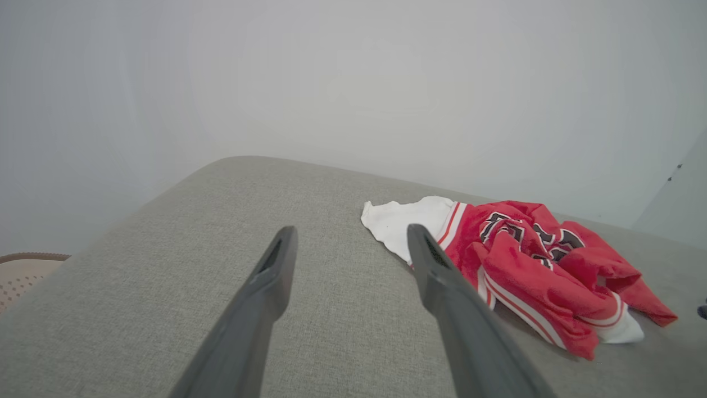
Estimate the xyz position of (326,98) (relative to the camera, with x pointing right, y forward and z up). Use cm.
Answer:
(-6.0, 60.4, 22.3)

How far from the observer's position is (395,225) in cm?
34.7

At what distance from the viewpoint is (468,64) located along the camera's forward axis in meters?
0.556

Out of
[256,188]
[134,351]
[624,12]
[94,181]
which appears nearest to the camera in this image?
[134,351]

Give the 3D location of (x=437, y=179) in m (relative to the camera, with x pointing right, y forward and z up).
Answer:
(0.208, 0.683, 0.050)

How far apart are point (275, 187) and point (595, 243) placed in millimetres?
411

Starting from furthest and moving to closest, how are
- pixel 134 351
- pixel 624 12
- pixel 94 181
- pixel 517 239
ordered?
pixel 94 181
pixel 624 12
pixel 517 239
pixel 134 351

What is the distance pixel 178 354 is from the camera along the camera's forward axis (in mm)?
204

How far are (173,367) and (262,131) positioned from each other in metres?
0.543

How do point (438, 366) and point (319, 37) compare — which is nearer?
point (438, 366)

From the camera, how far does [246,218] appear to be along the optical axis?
339 millimetres

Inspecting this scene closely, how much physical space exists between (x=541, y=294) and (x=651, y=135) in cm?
70.3

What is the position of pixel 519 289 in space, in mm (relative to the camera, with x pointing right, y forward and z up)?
(140, 232, -77)

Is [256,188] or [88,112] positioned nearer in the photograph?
[256,188]

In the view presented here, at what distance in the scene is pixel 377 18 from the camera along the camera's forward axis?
52.3 cm

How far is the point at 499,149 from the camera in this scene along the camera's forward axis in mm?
641

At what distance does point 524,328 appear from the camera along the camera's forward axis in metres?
0.251

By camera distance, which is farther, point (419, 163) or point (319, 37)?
point (419, 163)

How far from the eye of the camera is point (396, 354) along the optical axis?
0.735 feet

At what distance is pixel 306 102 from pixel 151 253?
0.441 metres

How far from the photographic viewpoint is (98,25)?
52.8cm

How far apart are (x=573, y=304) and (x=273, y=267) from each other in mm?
256

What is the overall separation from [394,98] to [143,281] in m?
0.536
